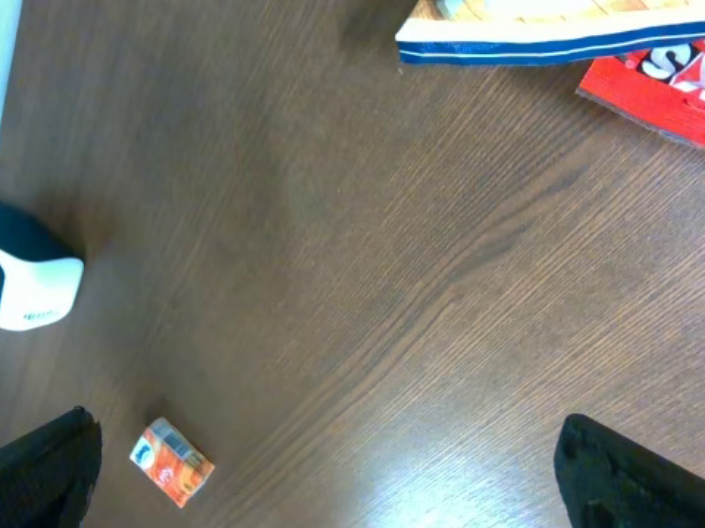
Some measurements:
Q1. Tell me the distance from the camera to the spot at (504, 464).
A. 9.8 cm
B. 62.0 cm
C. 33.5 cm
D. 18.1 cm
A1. C

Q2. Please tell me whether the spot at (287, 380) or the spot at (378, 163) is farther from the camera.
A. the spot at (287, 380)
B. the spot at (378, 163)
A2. A

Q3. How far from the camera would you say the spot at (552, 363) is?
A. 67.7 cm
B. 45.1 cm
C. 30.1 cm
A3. C

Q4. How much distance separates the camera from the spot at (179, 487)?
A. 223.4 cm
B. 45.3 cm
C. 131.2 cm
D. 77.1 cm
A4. B

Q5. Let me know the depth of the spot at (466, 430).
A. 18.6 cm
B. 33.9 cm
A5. B

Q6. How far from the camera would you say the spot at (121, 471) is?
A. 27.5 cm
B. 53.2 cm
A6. B

